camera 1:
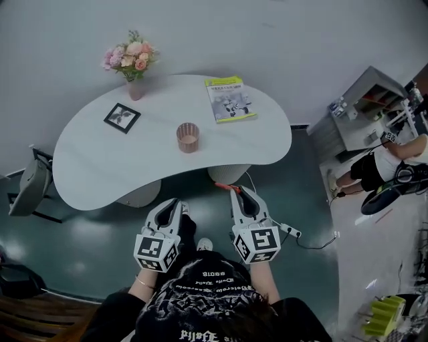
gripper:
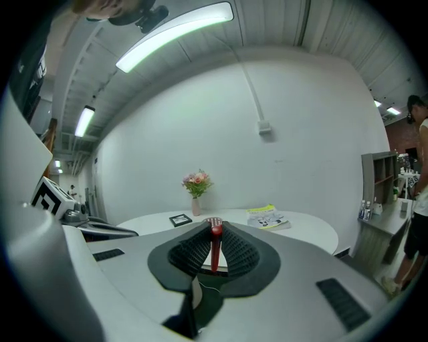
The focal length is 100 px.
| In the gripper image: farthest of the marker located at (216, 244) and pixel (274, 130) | Pixel (274, 130). |
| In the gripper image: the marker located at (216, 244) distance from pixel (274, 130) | 33.8 inches. |
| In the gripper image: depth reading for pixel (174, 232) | 3.2 inches. |
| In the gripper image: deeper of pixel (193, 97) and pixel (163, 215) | Pixel (193, 97). |
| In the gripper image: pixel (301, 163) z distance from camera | 25.1 inches. |
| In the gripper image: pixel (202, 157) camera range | 33.8 inches. |
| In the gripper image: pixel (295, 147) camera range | 25.7 inches. |
